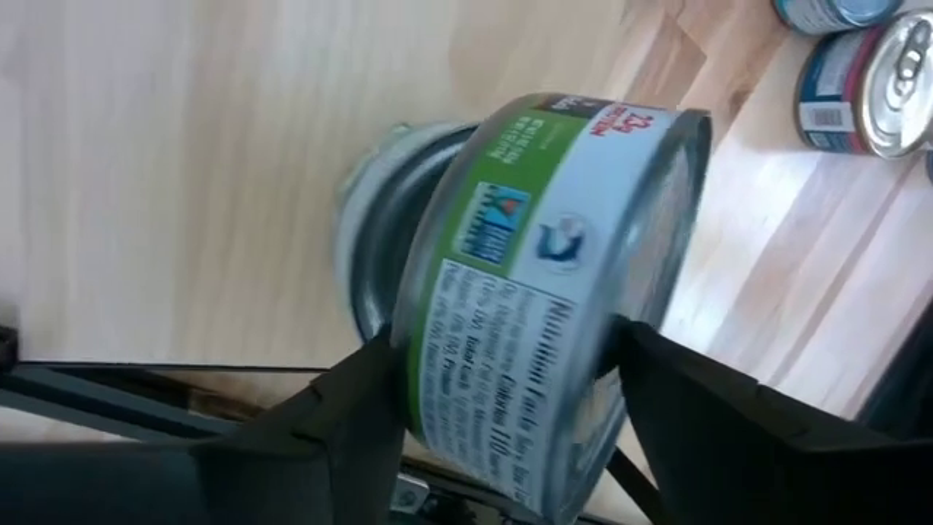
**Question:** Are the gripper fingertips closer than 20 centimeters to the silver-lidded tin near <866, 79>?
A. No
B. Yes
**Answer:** A. No

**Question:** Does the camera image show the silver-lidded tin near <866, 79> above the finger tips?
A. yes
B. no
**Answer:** A. yes

